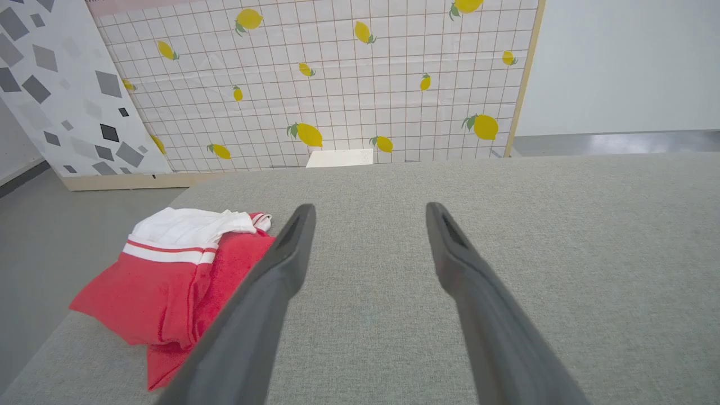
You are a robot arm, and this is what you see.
Pick the farther one: pixel x=423, y=70 or the garment at x=169, y=269. Answer: pixel x=423, y=70
how far between the garment at x=169, y=269 and pixel x=94, y=133
I need it in centimetres. Answer: 118.1 cm
Depth of pixel x=195, y=127 from the viewer in centimetres? Answer: 95.4 cm
What distance is pixel x=659, y=141 from the camera at in centimetres? Answer: 108.9 cm
Let me know the depth of pixel x=579, y=282. I need it in centimetres. Answer: 23.2 cm
